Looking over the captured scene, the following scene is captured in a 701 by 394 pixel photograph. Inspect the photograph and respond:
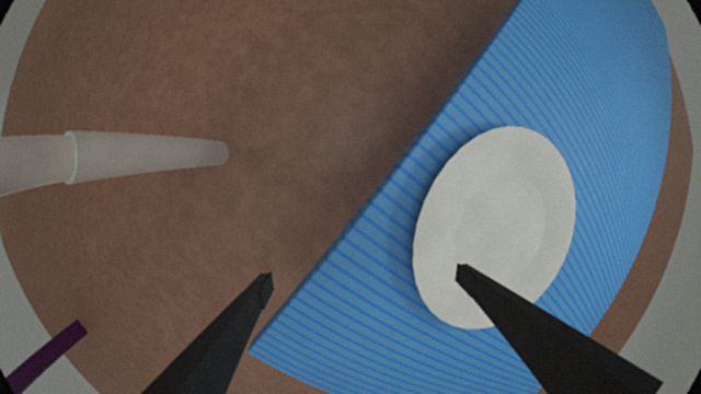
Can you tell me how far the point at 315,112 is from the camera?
79.9cm

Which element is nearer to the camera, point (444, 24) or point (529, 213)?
point (529, 213)

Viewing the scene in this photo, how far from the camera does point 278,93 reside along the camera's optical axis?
30.79 inches

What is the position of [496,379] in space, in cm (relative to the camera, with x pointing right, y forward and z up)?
(27.8, 30.8, -34.6)

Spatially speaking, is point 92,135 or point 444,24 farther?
point 444,24

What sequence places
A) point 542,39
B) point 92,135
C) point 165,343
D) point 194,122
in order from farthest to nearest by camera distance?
point 165,343
point 194,122
point 92,135
point 542,39

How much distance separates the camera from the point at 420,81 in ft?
2.60

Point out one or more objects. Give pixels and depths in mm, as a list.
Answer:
- plate (494, 221): 248 mm

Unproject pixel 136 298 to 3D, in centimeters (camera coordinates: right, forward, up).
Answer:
(-120.4, 89.9, -57.0)

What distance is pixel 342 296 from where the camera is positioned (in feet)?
0.85

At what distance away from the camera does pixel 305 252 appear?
0.88 m

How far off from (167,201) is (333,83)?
834 mm

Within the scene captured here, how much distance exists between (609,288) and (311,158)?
0.97m

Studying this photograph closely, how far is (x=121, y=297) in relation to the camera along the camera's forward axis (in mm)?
898

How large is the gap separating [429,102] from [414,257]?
73.7cm

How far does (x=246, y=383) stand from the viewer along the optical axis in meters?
1.00

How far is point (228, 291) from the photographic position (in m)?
0.90

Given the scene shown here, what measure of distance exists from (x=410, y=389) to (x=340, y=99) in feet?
2.72
